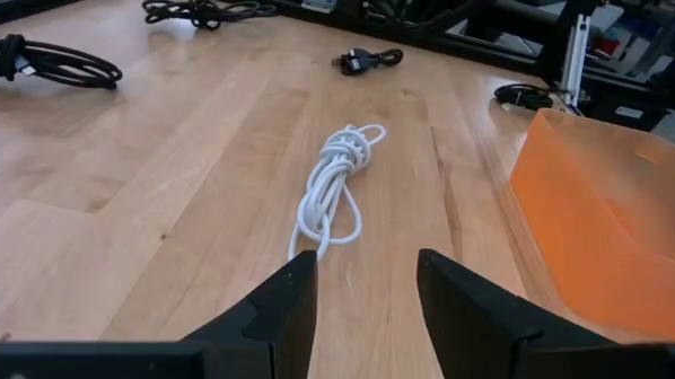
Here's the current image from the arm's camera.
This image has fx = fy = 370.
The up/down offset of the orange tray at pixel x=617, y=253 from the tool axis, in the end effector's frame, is 3.9 centimeters down.
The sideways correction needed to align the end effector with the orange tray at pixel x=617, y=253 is 15.2 centimeters to the right.
